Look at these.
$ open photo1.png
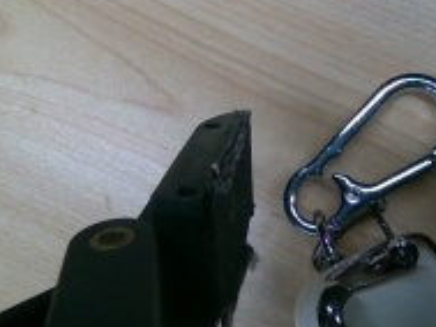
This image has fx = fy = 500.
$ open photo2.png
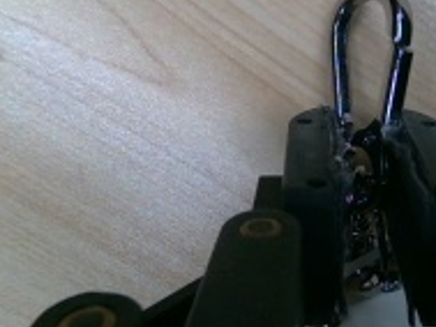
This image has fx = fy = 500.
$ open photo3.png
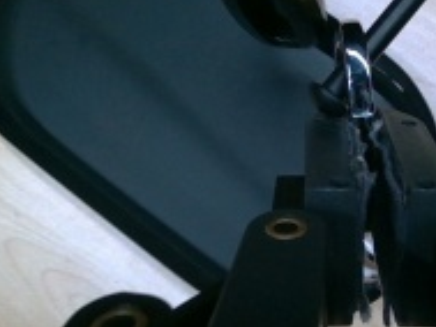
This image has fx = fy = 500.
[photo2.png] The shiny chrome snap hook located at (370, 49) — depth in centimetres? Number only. 10.5
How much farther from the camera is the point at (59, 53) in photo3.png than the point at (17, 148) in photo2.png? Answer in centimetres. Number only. 20.2
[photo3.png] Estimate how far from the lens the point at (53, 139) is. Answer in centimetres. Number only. 31.9
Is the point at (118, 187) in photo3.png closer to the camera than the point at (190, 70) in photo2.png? no
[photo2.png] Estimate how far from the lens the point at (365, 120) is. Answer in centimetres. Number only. 9.4
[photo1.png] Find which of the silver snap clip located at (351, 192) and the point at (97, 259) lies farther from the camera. silver snap clip located at (351, 192)
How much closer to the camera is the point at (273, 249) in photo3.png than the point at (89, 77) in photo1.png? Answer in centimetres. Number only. 6.3
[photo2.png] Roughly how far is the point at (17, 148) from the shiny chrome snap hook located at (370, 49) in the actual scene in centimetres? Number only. 8.1
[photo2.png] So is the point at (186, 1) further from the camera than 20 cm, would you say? no
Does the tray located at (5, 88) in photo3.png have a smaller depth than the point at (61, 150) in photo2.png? no
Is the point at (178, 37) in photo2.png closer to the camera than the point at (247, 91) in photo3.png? yes
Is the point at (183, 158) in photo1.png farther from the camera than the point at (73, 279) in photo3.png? no
